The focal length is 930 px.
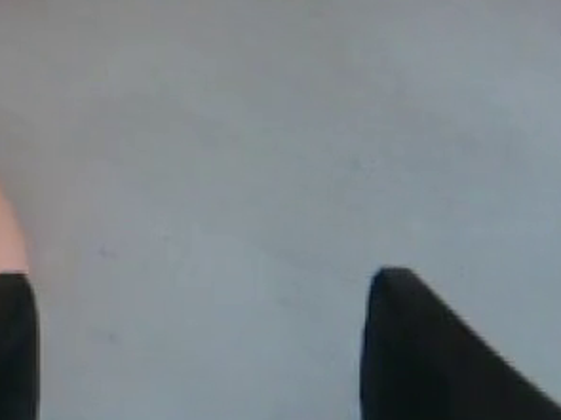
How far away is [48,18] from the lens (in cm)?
18.9

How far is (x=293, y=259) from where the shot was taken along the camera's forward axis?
202mm

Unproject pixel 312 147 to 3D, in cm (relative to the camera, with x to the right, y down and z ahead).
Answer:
(0.7, -1.3, 19.6)

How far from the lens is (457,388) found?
0.09m

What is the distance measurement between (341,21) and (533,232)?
0.193 feet

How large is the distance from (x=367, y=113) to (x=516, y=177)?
3.3 centimetres

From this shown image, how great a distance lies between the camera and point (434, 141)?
0.20 meters

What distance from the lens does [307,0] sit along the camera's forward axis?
0.619ft

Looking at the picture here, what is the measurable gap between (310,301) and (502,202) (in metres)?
0.04

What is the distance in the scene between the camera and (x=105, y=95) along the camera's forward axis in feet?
0.63

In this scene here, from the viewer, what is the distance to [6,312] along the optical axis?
0.342ft

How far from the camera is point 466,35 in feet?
0.63

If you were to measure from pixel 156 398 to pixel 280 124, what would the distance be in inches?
2.59

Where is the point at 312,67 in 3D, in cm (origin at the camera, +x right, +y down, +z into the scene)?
(0.7, -2.9, 19.2)

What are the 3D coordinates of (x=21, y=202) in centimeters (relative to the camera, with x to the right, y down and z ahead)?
(-5.5, -0.1, 19.8)

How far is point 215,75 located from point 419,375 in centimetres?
10.7

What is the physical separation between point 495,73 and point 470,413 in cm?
11.8

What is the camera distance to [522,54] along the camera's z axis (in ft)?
0.63
